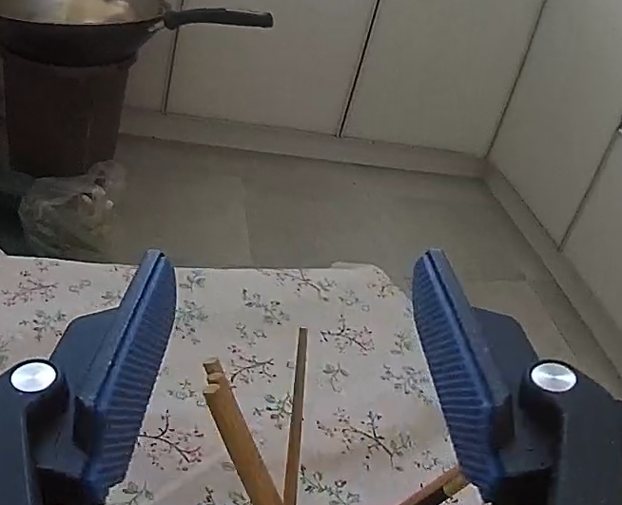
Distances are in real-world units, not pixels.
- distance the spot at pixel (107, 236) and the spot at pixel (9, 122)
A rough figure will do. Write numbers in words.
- twenty-nine centimetres
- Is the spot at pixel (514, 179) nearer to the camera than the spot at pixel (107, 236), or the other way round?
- the spot at pixel (107, 236)
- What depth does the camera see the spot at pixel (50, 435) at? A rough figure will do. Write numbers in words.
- eight centimetres
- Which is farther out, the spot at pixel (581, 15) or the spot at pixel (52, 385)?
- the spot at pixel (581, 15)
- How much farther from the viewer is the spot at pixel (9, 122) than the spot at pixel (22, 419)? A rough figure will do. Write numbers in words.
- eighty-seven centimetres
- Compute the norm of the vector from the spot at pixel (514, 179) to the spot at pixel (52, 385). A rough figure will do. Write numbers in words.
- one hundred thirty-eight centimetres
